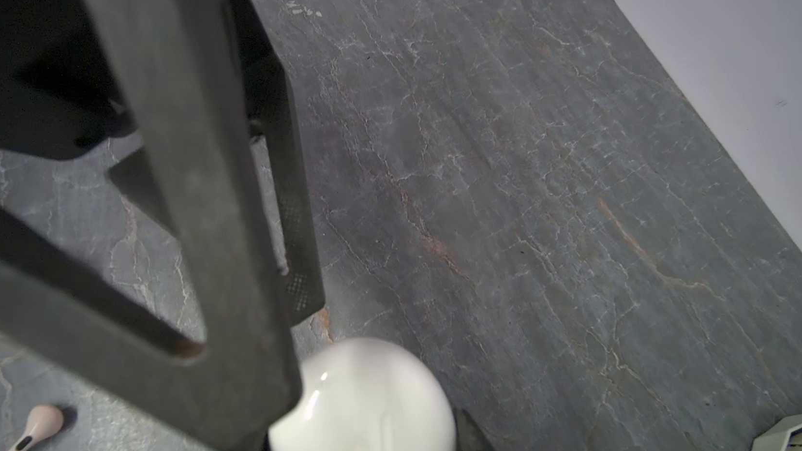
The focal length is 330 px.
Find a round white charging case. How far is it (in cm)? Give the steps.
Pixel: (363, 436)
Opposite edges: (269, 441), (455, 441)
Apparent size = 455 - 269 = 186 px
Real size ≈ 4.7 cm
Distance from the camera = focal length × real size / apparent size = 330 × 4.7 / 186 = 8.3 cm
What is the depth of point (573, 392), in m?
0.223
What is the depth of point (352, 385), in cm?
8.0
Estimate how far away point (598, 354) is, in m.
0.236
